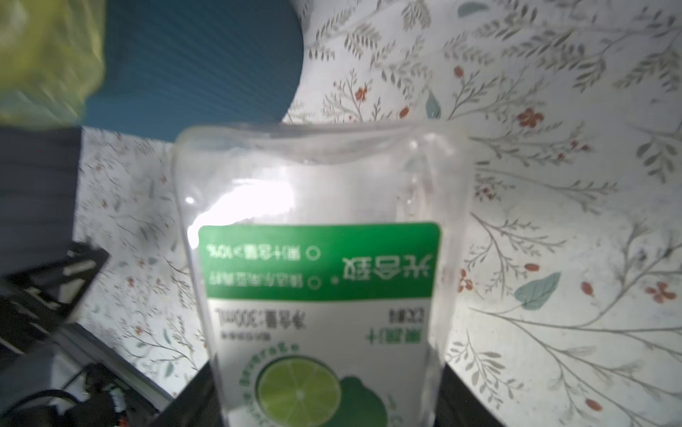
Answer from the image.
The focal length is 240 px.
Query: What depth would a depth sensor at the camera report for the spot at (92, 31)?
Result: 5 inches.
Query: How far do you reckon the spot at (96, 119) is from the spot at (535, 65)?
Result: 12 inches.
Query: What's the camera depth reading for the spot at (96, 119)?
Result: 6 inches.
Query: Find the distance between the spot at (372, 87) and the spot at (191, 78).
Result: 6 inches.
Query: Please report the distance between the lens and the spot at (535, 65).
Result: 7 inches.
Query: Please report the distance between the lens and the spot at (452, 332).
Result: 8 inches.
Query: Need to know the nearer one: the spot at (372, 87) or the spot at (585, 126).
Result: The spot at (585, 126).
Query: Please report the distance between the lens and the spot at (191, 78).
Result: 7 inches.
